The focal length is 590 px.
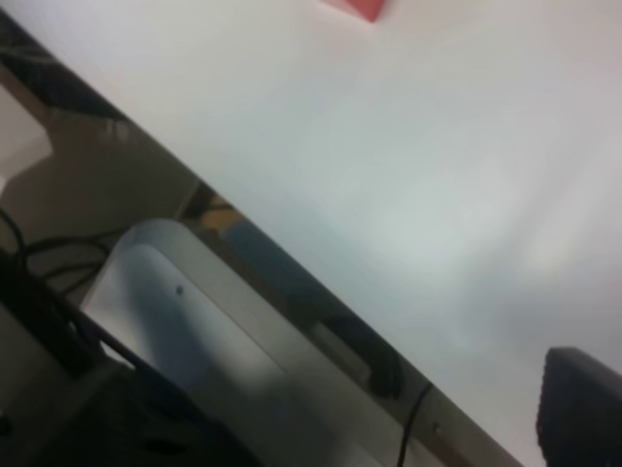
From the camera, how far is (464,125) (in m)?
0.290

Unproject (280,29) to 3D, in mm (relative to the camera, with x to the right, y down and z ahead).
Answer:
(-18, -114, 331)

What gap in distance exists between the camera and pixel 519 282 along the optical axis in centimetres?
28.0

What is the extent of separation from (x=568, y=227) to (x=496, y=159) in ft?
0.148

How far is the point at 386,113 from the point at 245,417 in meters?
0.295

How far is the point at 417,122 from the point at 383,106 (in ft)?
0.067

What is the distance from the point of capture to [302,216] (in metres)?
0.328

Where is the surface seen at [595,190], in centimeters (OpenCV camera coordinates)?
(12.6, -2.0, 26.6)

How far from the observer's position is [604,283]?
26.5 centimetres

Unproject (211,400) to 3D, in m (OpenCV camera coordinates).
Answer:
(-0.086, 0.140, 0.502)

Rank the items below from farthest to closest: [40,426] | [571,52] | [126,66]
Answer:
[126,66] > [571,52] > [40,426]

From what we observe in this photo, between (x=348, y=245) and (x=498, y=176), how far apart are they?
0.084 metres

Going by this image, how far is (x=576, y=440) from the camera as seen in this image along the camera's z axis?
10.4 cm

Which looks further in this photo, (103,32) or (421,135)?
(103,32)

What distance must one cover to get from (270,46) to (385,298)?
15.4cm

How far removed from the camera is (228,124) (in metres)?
0.347

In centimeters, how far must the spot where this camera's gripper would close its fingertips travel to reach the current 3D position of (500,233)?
18.7

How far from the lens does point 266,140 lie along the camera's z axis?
337 mm

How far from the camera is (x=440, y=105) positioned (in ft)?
0.966

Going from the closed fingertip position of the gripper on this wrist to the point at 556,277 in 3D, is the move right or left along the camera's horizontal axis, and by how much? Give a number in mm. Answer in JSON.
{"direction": "right", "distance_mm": 109}

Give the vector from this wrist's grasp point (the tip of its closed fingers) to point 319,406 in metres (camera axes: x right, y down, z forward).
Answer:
(0.002, 0.104, 0.344)

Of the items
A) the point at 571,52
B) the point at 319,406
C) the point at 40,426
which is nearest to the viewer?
the point at 40,426

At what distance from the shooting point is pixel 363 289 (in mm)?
314

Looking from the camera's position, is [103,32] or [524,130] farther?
[103,32]

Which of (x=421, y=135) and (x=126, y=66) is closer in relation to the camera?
(x=421, y=135)

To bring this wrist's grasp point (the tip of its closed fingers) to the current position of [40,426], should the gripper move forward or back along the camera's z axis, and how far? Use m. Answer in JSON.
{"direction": "back", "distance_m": 0.028}

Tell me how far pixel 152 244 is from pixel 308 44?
0.271 m
